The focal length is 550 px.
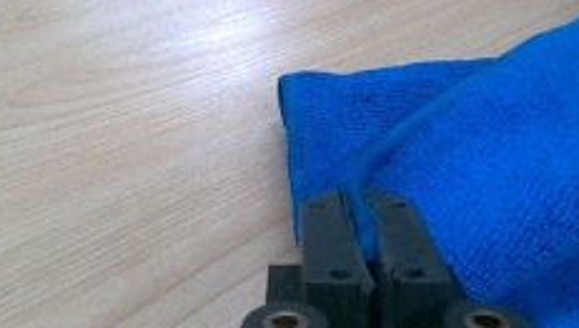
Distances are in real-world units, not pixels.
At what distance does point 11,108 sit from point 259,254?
0.359 feet

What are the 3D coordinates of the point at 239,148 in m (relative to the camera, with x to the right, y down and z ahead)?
(-0.017, -0.005, 0.192)

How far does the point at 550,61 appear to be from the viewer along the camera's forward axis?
0.165 metres

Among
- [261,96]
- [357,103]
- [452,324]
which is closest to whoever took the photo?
[452,324]

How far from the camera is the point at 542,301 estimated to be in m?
0.144

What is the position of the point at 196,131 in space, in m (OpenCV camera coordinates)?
(-0.033, -0.011, 0.197)

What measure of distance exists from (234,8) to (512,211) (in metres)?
0.168

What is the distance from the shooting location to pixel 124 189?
0.177m

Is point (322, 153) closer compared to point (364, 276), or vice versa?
point (364, 276)

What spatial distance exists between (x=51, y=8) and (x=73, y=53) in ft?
0.118

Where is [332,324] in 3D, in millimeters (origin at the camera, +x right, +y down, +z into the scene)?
(6, 23, 77)

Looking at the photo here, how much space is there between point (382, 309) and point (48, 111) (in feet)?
0.532

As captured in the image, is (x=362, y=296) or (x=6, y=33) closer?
(x=362, y=296)

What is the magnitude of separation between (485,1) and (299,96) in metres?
0.141

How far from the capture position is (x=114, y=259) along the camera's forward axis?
159 millimetres

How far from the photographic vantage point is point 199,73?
22.0cm

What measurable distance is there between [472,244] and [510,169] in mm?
27

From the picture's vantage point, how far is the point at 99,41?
0.230 m

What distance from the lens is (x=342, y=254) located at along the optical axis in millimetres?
87

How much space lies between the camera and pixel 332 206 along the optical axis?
0.113m

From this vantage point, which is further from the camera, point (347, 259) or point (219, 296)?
point (219, 296)

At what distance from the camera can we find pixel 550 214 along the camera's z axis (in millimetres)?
125

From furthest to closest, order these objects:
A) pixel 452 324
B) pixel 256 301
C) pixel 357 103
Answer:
pixel 357 103 → pixel 256 301 → pixel 452 324
